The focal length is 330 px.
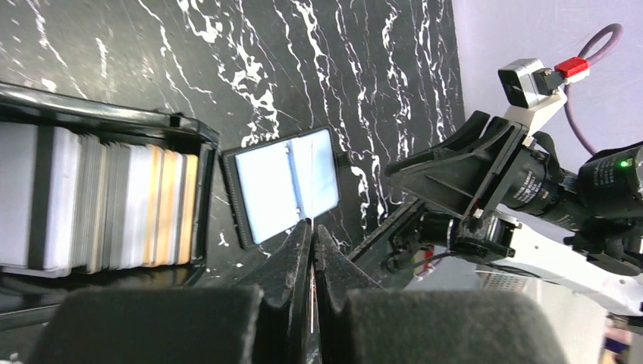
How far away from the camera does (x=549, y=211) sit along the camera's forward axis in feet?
1.06

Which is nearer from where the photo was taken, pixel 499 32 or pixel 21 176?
pixel 21 176

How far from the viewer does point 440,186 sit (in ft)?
1.06

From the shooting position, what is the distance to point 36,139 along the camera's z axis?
18.7 cm

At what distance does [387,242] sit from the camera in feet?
1.76

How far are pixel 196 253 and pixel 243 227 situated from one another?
0.08 metres

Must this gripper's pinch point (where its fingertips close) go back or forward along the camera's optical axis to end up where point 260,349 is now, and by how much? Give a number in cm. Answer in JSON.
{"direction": "back", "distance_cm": 11.0}

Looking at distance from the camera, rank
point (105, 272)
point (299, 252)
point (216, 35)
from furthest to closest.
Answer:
1. point (216, 35)
2. point (105, 272)
3. point (299, 252)

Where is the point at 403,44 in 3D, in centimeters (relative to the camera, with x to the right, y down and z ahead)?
(13.8, -22.2, 51.6)

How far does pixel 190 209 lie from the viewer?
25.5 cm

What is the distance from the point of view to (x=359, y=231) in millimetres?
479

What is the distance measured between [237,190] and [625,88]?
2.147 ft

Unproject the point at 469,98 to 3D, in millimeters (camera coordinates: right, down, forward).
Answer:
(336, -188, 710)

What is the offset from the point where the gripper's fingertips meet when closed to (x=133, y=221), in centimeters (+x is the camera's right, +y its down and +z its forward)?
(-12.4, 0.7, 7.6)

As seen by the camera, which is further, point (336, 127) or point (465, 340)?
point (336, 127)

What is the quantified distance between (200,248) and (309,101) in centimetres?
21.4

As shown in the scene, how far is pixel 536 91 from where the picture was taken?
30.4 cm

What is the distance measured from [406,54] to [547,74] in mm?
262

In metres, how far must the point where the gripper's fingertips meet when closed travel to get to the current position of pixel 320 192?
0.25

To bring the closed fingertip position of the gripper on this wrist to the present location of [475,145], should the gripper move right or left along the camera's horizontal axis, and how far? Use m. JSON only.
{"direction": "right", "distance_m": 0.151}

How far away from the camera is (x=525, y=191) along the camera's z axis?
1.027ft

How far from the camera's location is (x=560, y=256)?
47.7 centimetres

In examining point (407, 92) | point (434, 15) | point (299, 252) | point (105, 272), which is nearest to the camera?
point (299, 252)

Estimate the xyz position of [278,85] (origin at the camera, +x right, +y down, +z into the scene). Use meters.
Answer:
(-0.040, -0.108, 0.355)

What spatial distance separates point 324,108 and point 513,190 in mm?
227

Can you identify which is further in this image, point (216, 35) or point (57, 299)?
point (216, 35)

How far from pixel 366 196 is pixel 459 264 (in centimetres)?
38.7
